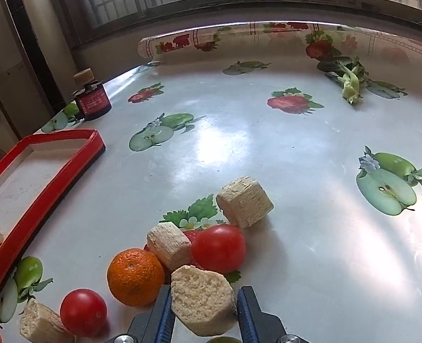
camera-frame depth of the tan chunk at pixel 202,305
0.096 meters
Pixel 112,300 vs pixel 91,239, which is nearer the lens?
pixel 112,300
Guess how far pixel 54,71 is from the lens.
1.585 meters
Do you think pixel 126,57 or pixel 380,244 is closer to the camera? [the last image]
pixel 380,244
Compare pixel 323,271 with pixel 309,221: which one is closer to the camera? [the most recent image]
pixel 323,271
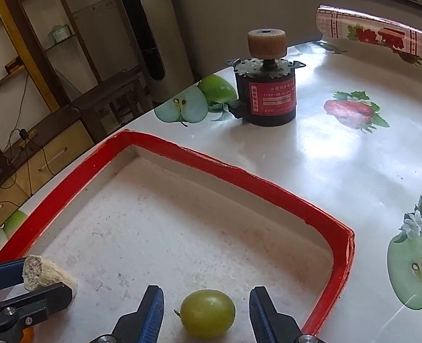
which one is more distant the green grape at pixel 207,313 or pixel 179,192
pixel 179,192
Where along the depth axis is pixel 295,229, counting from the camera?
0.149 meters
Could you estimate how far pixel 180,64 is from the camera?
1.816 meters
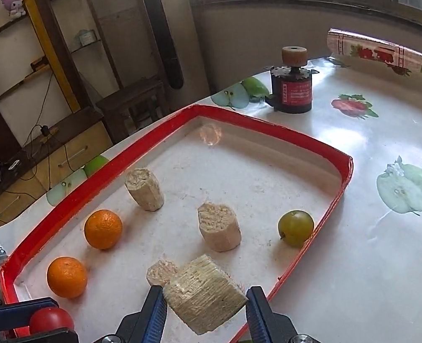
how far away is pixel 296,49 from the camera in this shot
0.300 meters
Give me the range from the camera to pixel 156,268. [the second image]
0.153 meters
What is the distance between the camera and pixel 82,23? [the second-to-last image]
1.439 meters
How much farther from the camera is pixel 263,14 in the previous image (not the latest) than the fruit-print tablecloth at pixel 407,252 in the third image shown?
1.130 meters
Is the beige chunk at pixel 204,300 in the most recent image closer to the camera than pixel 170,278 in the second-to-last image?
yes
